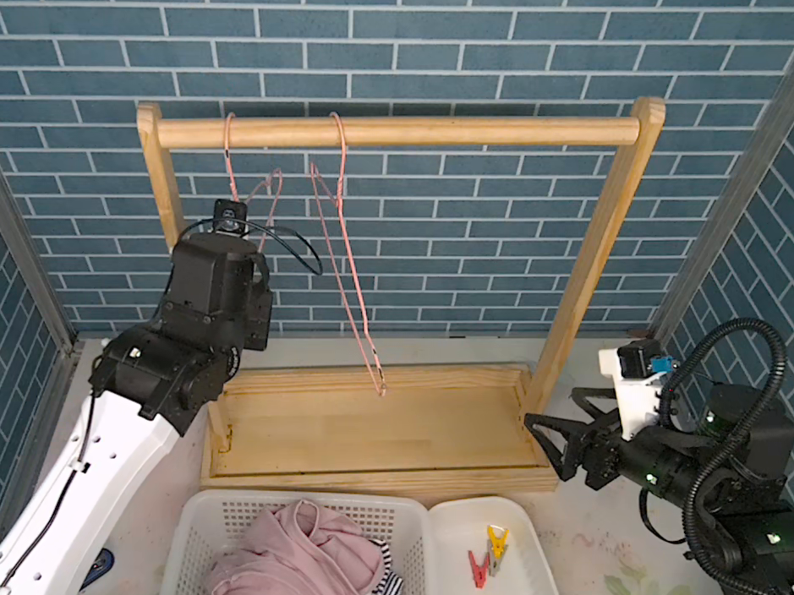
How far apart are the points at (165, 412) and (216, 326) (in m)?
0.087
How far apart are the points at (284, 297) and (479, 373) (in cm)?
39.9
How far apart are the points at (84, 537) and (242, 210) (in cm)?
33.0
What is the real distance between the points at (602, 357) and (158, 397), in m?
0.415
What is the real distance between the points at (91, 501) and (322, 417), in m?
0.676
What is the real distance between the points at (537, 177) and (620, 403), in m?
0.544
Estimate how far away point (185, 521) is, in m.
0.866
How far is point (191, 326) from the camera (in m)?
0.515
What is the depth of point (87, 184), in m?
1.006
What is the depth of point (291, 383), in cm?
111.5
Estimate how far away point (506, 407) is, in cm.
113.5
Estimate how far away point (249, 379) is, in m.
1.109
